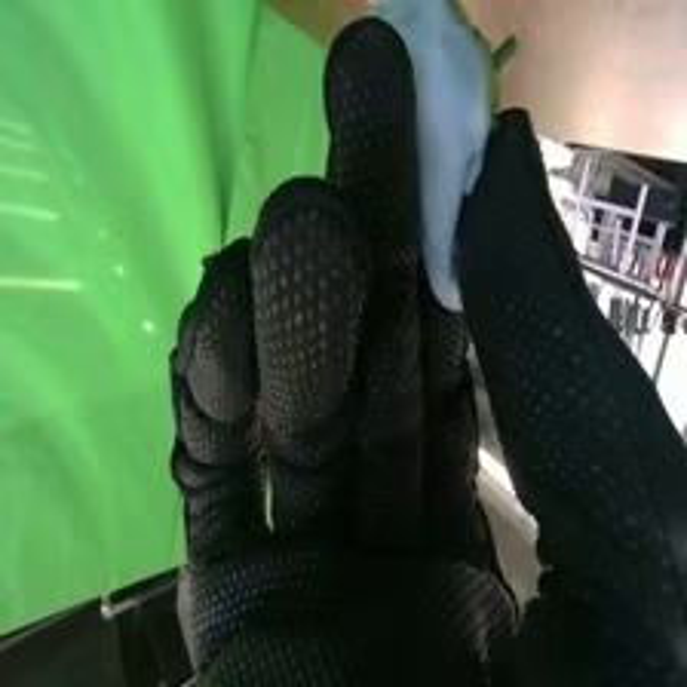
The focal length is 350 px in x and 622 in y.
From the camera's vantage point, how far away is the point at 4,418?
0.960 metres

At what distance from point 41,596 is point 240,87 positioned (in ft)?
3.663

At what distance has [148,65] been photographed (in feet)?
3.109

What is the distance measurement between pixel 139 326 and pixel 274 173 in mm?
519

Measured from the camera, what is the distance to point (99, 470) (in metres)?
1.124

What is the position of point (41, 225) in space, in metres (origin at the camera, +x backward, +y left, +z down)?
(-0.901, 0.802, -0.171)

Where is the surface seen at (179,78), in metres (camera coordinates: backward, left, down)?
(-0.994, 0.484, -0.428)

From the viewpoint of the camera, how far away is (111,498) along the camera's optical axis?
3.811ft

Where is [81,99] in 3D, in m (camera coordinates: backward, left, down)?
(-0.882, 0.683, -0.350)

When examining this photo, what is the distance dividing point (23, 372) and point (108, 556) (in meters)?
0.447

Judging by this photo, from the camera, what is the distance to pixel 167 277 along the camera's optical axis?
3.601 feet

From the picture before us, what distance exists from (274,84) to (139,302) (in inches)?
22.99

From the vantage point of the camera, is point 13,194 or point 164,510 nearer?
point 13,194

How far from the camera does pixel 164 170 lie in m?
1.024

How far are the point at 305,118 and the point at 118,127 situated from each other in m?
0.573

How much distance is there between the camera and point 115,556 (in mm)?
1204

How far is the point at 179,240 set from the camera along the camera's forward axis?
1.093 m

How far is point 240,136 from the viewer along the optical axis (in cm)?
112.9

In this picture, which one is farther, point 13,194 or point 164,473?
point 164,473

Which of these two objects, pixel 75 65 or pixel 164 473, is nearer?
pixel 75 65

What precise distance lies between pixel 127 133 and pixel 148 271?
23.2 cm
